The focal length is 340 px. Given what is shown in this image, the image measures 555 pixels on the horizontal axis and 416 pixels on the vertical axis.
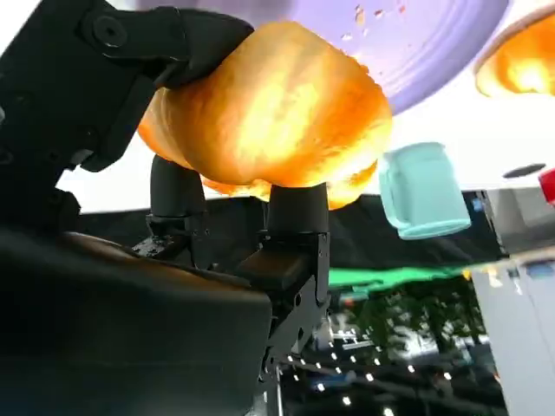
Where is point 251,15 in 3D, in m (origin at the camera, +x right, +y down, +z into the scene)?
(-0.015, -0.109, 0.188)

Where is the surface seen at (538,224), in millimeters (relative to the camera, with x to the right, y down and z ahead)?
(1260, 63, 1624)

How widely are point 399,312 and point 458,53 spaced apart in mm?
3841

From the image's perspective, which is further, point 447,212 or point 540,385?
point 540,385

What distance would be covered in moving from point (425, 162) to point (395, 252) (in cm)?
54.4

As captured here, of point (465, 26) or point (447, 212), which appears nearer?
point (465, 26)

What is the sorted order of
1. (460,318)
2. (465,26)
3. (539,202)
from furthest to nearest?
(460,318), (539,202), (465,26)

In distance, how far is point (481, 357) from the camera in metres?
3.272

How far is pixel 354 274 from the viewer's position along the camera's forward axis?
873 millimetres

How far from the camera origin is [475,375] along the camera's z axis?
3317mm

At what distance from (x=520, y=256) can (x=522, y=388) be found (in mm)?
722

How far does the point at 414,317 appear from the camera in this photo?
3580mm

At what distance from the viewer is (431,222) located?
36.7 centimetres

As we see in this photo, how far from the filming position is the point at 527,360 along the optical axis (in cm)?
174.1

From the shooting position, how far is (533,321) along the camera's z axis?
5.644ft

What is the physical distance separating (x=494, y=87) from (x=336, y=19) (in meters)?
0.137

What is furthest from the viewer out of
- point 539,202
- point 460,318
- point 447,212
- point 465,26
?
point 460,318

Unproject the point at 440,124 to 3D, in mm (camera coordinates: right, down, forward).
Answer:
(163, -87, 339)

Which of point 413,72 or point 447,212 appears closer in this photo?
point 413,72

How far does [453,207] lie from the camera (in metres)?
0.368

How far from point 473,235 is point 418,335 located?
120.20 inches

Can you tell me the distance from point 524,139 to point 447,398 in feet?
12.832

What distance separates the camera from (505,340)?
183.4 centimetres
